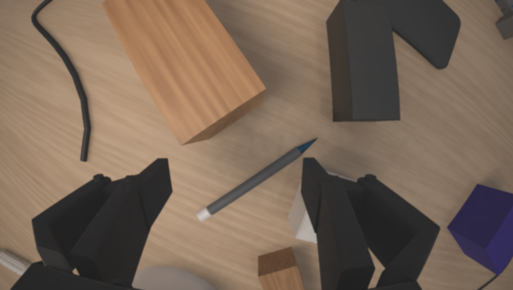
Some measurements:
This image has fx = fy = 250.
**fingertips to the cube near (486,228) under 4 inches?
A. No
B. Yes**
A

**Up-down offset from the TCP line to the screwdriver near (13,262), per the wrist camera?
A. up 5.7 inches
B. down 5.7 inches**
B

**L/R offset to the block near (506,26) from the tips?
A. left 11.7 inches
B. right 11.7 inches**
B

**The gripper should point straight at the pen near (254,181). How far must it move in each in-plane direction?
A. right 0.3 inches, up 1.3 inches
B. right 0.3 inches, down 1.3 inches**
B

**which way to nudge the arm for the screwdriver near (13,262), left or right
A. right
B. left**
B

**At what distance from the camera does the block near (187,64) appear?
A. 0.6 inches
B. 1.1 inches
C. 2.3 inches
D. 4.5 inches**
D

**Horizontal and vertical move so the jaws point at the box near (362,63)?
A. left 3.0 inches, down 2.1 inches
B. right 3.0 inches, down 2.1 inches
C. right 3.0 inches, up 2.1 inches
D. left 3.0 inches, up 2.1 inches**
C

